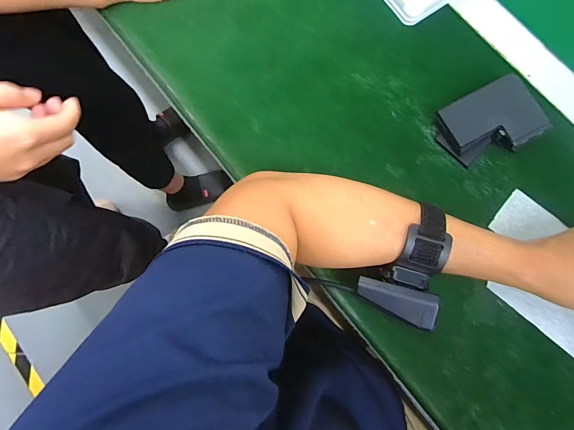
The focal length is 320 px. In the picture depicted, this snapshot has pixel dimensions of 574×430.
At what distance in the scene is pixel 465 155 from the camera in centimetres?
31.5

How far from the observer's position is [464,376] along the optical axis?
0.957 feet

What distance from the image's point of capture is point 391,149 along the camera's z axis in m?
0.324

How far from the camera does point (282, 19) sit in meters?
0.357

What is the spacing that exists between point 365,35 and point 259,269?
11.41 inches

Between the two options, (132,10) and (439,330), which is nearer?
(439,330)

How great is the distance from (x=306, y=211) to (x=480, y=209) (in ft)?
0.621

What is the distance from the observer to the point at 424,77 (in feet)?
1.102

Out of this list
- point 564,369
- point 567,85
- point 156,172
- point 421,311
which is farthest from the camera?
point 156,172

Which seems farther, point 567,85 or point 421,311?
point 567,85

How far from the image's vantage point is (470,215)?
0.312m

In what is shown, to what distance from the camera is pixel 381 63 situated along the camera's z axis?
341 millimetres

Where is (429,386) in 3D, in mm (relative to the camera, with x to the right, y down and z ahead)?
(132, 158, 291)

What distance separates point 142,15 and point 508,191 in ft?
1.401

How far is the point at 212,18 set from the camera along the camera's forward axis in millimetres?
361

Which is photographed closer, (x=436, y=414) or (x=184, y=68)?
(x=436, y=414)

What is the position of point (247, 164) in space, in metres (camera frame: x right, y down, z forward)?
(-0.039, -0.051, 0.332)

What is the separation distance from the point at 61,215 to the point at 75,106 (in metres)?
0.324

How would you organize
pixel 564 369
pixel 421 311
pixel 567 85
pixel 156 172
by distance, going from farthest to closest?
pixel 156 172 > pixel 567 85 > pixel 564 369 > pixel 421 311

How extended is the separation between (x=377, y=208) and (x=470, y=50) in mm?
227

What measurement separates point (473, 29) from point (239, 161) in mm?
292

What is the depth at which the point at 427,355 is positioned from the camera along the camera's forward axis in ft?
0.961

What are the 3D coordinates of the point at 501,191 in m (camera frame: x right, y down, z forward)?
(0.217, -0.023, 0.316)
